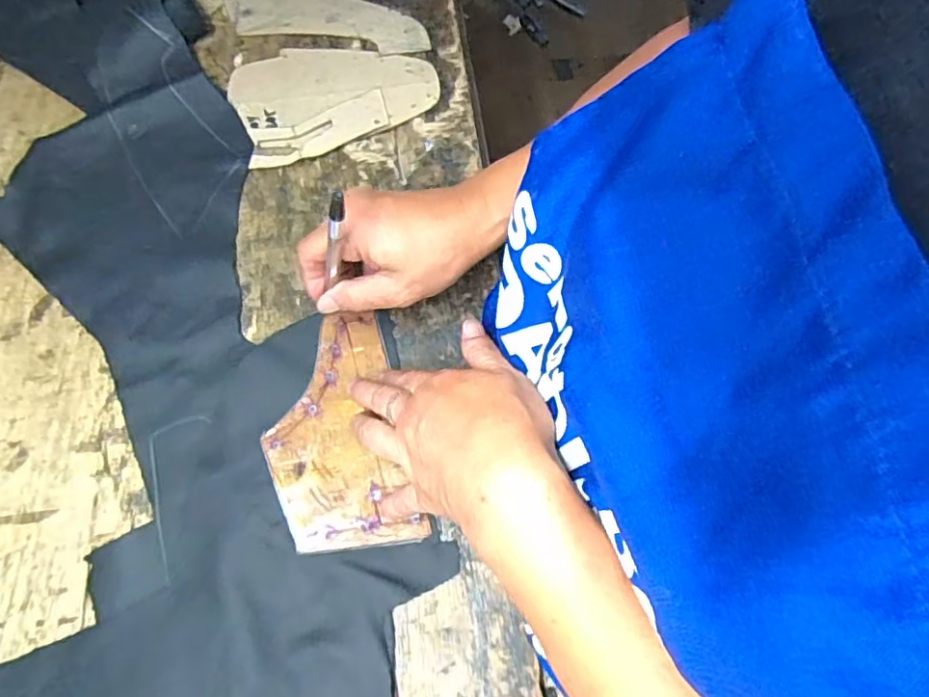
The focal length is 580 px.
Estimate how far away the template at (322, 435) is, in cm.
35.3
